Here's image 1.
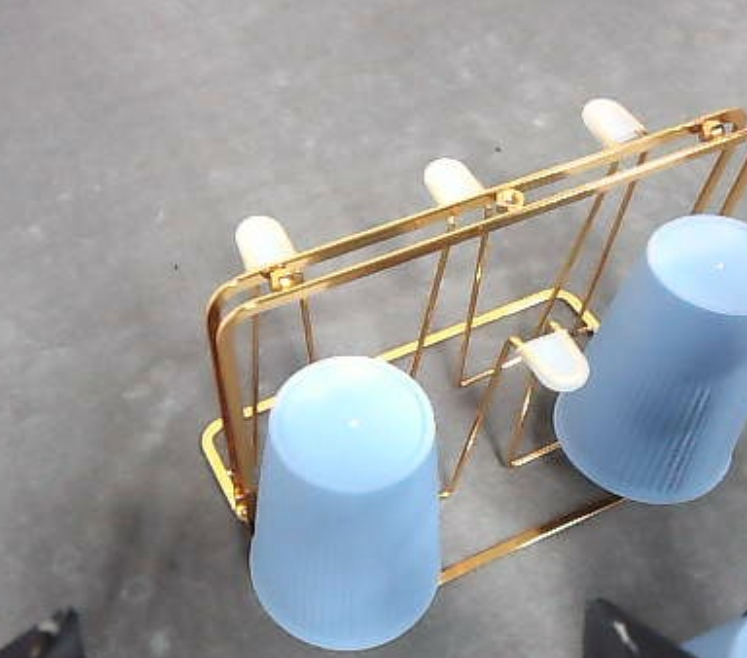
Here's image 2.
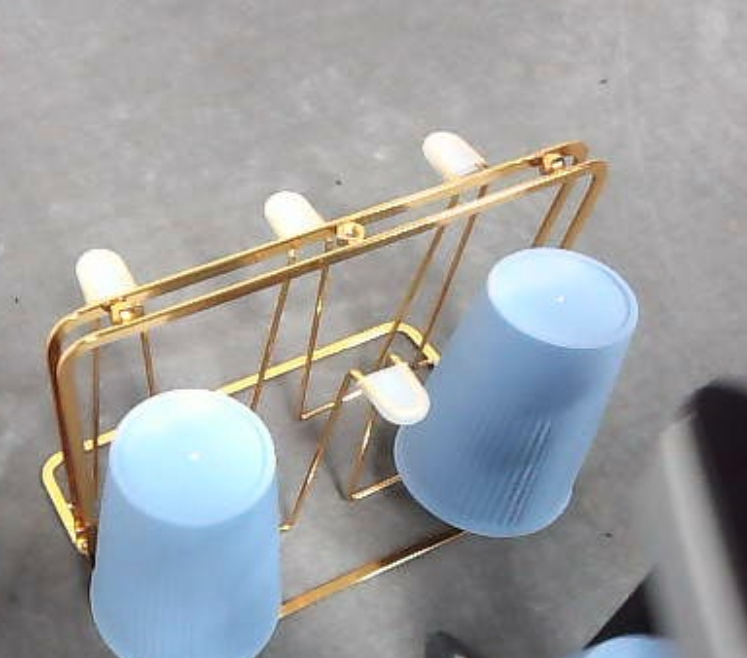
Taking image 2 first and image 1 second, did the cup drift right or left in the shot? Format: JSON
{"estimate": "right"}

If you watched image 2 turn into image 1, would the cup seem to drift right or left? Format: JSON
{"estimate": "right"}

